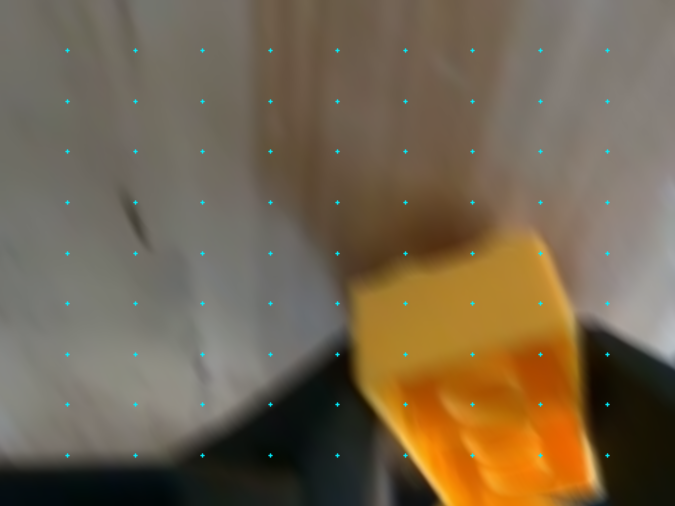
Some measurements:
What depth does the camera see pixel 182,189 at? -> 0.081 metres
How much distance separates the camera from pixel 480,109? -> 0.073 metres
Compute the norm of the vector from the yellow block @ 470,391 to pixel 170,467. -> 0.052 metres
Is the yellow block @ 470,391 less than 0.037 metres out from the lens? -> nope
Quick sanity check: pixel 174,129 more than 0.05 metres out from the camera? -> yep
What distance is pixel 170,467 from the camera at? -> 0.038 metres
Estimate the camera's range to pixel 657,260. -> 0.094 metres
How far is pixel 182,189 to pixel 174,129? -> 0.009 metres
